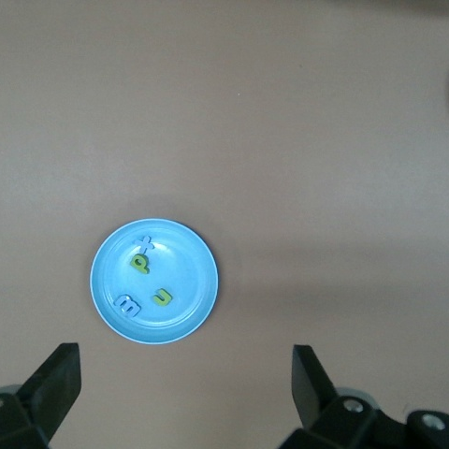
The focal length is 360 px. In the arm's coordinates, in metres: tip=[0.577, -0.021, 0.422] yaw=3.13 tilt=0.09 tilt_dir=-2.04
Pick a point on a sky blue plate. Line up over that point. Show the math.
Sky blue plate: pixel (154, 275)
Where the gripper would land: (193, 264)
Offset right in the picture ≈ -0.062 m
Offset up in the picture ≈ -0.016 m
Picture right, in the arm's axes = (cos(yaw), sin(yaw)) = (cos(3.13), sin(3.13)) = (-1.000, 0.012)
Picture up, in the arm's axes = (-sin(yaw), cos(yaw)) = (-0.012, -1.000)
Move = offset right · picture right + offset up · picture up = -0.062 · (-1.000, 0.012) + (-0.016) · (-0.012, -1.000) = (0.062, 0.015) m
Goal = tip + move = (0.577, -0.021) + (0.062, 0.015) = (0.639, -0.006) m
Distance to move = √(0.062² + 0.015²) = 0.064 m
Lined up already (within 0.02 m)? 0.064 ≥ 0.02, so no
